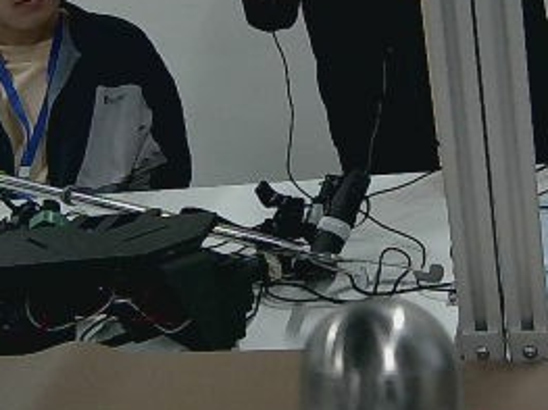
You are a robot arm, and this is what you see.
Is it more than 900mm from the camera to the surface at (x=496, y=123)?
No
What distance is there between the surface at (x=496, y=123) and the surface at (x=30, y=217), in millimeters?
737mm
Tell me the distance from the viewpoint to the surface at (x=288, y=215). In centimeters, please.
116.1cm
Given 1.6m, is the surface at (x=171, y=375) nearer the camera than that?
Yes
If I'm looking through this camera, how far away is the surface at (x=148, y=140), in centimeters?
176.4cm
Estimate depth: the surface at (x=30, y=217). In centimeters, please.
121.5cm
